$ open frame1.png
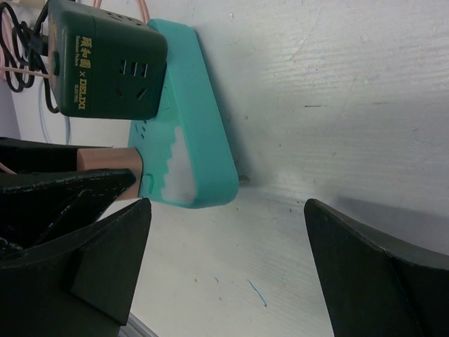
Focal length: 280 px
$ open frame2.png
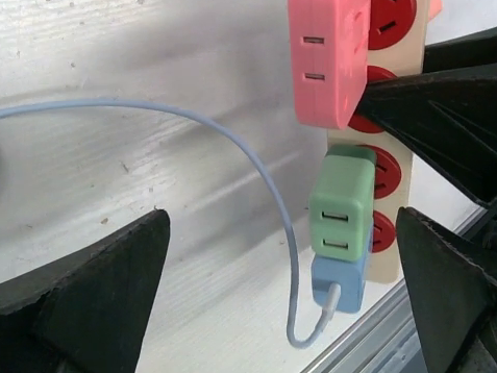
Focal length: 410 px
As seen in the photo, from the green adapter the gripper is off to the left.
